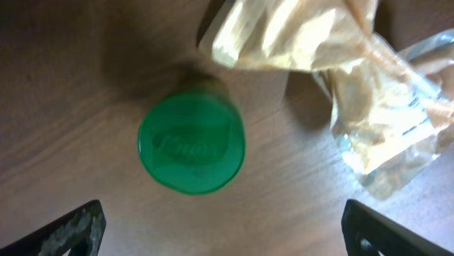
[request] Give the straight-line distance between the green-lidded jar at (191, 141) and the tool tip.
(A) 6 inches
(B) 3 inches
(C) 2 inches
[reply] (C) 2 inches
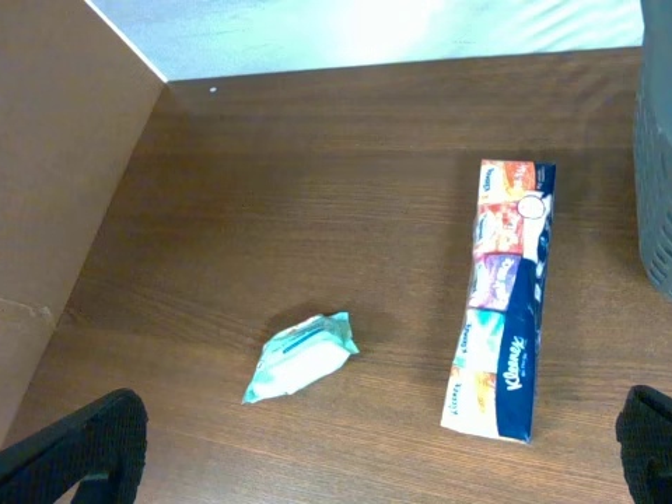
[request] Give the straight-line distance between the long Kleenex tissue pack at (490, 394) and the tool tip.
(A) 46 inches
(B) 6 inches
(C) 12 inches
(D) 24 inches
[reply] (C) 12 inches
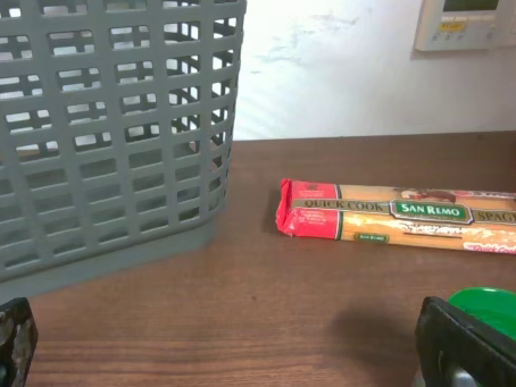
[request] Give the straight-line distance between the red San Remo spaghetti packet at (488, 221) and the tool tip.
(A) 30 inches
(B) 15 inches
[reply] (B) 15 inches
